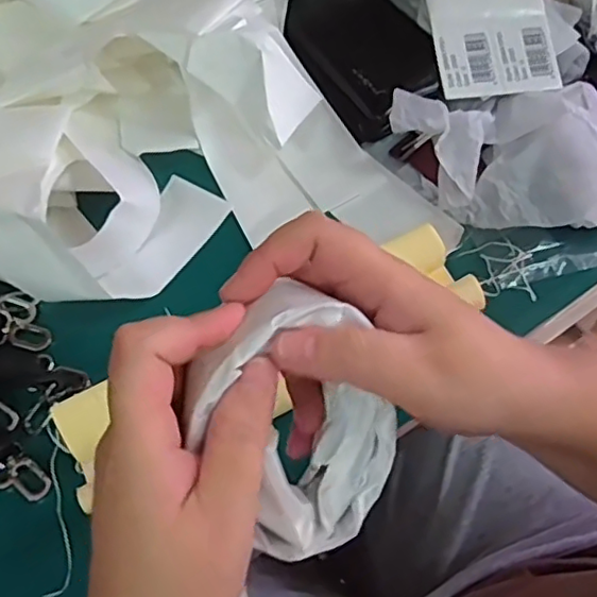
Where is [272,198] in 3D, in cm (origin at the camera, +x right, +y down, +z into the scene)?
(-1.9, -7.8, 50.1)

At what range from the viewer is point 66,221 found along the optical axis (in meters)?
0.51

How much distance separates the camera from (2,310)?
45.9 cm

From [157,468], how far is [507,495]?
12.87 inches

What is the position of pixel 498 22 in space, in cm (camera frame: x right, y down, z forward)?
(16.1, -21.9, 49.7)

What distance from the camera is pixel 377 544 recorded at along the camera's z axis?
494mm

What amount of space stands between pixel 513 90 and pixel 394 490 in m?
0.33

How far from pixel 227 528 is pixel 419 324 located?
99 mm

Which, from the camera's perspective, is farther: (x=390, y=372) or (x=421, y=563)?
(x=421, y=563)

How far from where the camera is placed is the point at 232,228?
0.49 metres

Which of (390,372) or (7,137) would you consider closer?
(390,372)

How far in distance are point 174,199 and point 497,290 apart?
0.26 m

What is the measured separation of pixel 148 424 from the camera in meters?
0.21

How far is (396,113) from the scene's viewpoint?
45.8 centimetres

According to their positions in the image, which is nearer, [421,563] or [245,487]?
[245,487]

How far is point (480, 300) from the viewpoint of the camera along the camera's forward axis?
411 mm

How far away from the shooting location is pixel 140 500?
0.21m

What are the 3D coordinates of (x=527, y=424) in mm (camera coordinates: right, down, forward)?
(91, 50, 245)

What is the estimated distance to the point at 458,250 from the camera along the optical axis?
1.497ft

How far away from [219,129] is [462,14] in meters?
0.21

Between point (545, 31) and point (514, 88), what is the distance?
0.06 metres
